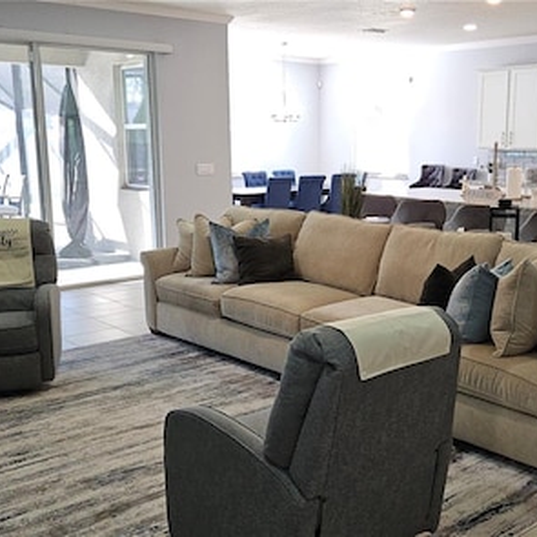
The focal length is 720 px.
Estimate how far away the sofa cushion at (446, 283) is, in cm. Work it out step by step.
Edges: (471, 255), (435, 306)
Actual span ≈ 31.3 cm
Span in the image = √((471 − 435)² + (306 − 255)²) = 62 px
Distance = focal length × actual span ÷ span in the image = 720 × 31.3 ÷ 62 = 363.5 cm
